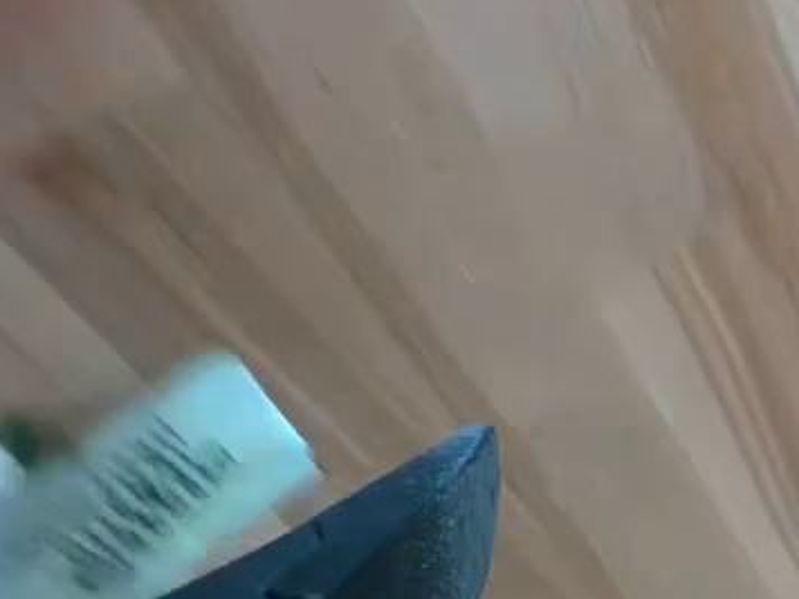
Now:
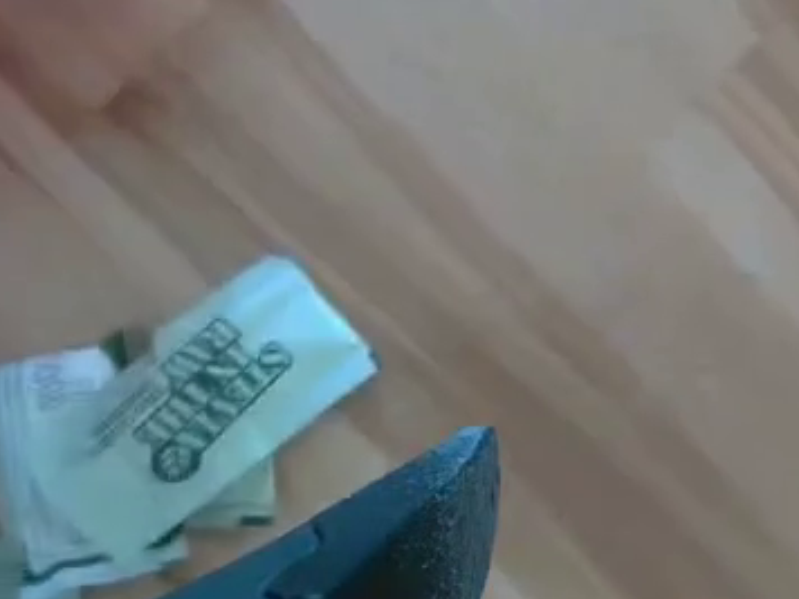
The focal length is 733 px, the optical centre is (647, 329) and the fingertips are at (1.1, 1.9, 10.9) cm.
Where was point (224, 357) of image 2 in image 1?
[161, 459]
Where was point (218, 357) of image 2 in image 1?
[154, 460]
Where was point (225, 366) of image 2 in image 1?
[162, 469]
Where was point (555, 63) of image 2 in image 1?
[537, 207]
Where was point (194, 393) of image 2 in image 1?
[129, 497]
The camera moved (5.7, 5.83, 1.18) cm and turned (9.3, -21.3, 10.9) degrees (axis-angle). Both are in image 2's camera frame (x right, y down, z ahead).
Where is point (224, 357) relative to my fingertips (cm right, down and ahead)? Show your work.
Match in image 1: (161, 459)
Lens distortion: small
With the camera's turn undone = (161, 459) rotated by (-9.3, 21.3, -10.9) degrees = (513, 616)
Shift in x = 513 - 224 = 289 px
Pixels from centre = 513 - 647 = -134 px
Depth = (focal length * move right - pixels from centre * move ahead) / shift = (733 * 5.7 - (-134) * 1.18) / 289 = (4178.1 - (-158.12)) / 289 = 4336.22 / 289 = 15.0 cm
Right of the camera = (x - centre x) * depth / focal length = (224 - 647) * 15.0 / 733 = -8.7 cm
Down from the camera = (y - centre y) * depth / focal length = (357 - 329) * 15.0 / 733 = 0.6 cm
Offset = (right, down, depth) - fingertips = (-8.7, 0.6, 15.0) - (1.1, 1.9, 10.9) = (-9.8, -1.3, 4.1) cm
If I closed now, would that point be between the fingertips? no
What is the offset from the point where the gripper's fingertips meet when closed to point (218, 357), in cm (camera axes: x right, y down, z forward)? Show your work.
Match in image 1: (154, 460)
Lens distortion: small
With the camera's turn undone = (154, 460) rotated by (-9.3, 21.3, -10.9) degrees = (507, 617)
Shift in x = 507 - 218 = 289 px
Pixels from centre = 507 - 647 = -140 px
Depth = (focal length * move right - pixels from centre * move ahead) / shift = (733 * 5.7 - (-140) * 1.18) / 289 = (4178.1 - (-165.2)) / 289 = 4343.3 / 289 = 15.0 cm
Right of the camera = (x - centre x) * depth / focal length = (218 - 647) * 15.0 / 733 = -8.8 cm
Down from the camera = (y - centre y) * depth / focal length = (357 - 329) * 15.0 / 733 = 0.6 cm
Offset = (right, down, depth) - fingertips = (-8.8, 0.6, 15.0) - (1.1, 1.9, 10.9) = (-9.9, -1.3, 4.1) cm
If I closed now, would that point be between the fingertips? no
